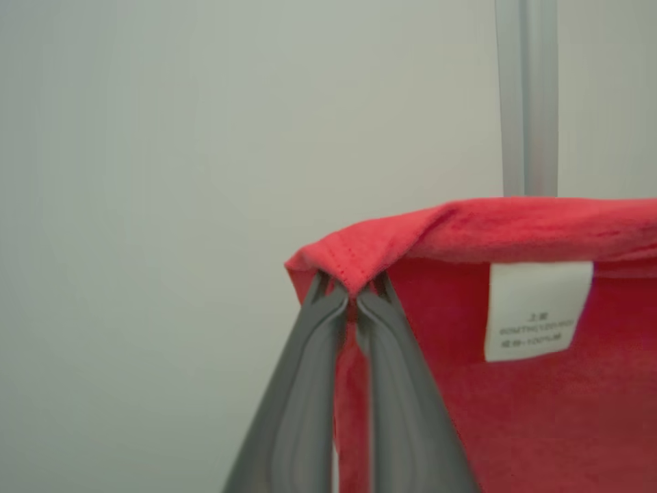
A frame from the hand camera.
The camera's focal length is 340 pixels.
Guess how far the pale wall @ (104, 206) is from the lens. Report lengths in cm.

34.6 centimeters

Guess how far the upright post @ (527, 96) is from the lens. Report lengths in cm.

36.2 centimeters

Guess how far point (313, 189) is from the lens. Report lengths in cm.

36.4 centimeters

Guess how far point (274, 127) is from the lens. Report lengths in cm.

34.1 centimeters

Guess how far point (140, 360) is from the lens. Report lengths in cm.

40.1 centimeters

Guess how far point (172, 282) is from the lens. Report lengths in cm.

37.7 centimeters

